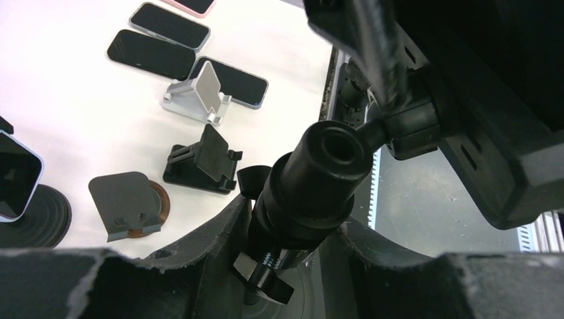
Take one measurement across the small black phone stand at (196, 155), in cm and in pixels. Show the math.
True span ~ 10.6 cm
Edges: (172, 150), (236, 163)
Span in pixels = sqrt((236 - 172)**2 + (163 - 150)**2) = 65 px
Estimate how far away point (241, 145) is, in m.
0.54
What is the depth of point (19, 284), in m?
0.03
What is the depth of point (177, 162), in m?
0.46
